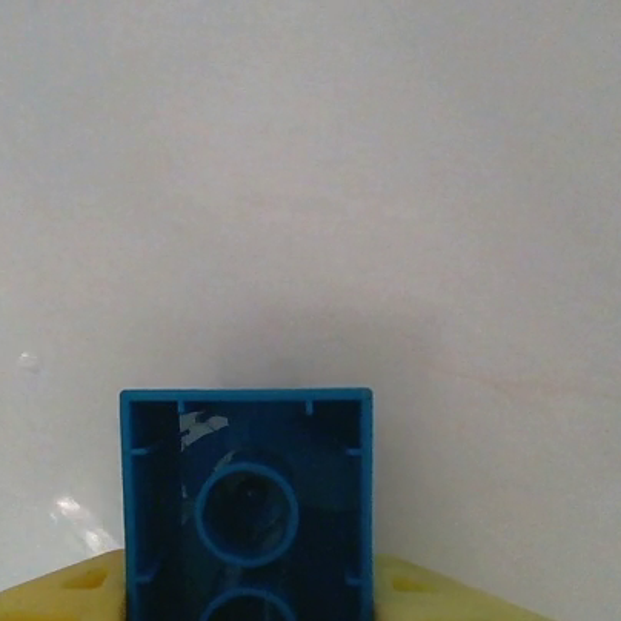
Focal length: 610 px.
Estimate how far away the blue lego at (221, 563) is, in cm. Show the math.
True size ≈ 3.1 cm
Edges: (126, 565), (370, 562)
Size in pixels = √((370 - 126)² + (565 - 562)²) = 244 px
Depth = focal length × true size / size in pixels = 610 × 3.1 / 244 = 7.8 cm
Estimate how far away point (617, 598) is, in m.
0.099
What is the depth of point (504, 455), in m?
0.103
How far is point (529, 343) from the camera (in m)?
0.103
